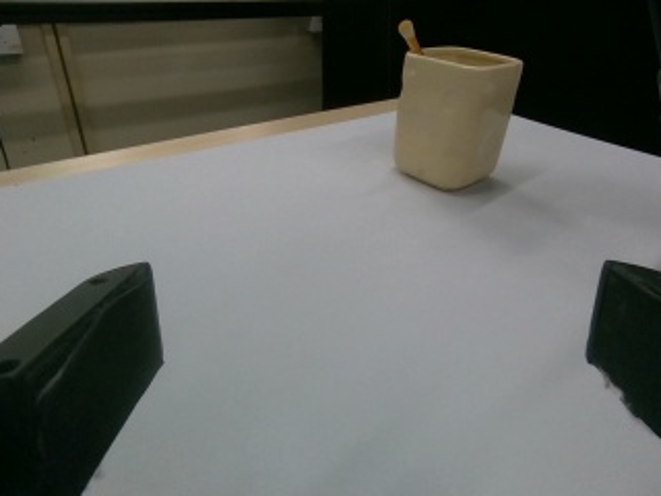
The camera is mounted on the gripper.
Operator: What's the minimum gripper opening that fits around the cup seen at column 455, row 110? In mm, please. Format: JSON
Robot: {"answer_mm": 97}
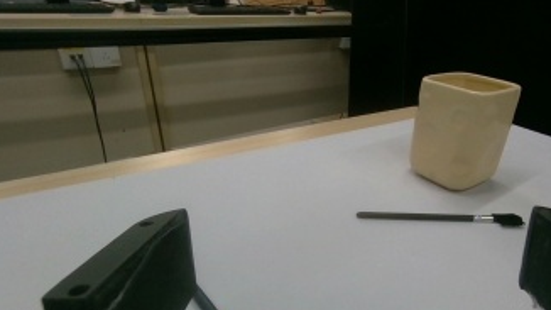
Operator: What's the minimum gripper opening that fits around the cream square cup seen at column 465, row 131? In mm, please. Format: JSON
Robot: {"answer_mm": 98}
